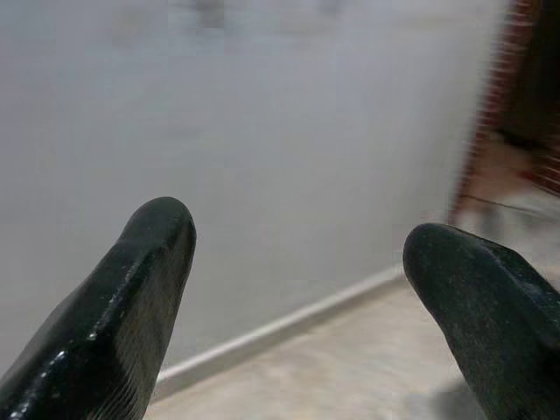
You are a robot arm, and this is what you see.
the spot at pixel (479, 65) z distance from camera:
881mm
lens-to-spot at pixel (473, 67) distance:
877mm
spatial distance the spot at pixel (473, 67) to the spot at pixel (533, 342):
1000mm
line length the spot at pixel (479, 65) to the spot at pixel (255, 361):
977mm
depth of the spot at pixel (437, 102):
869mm
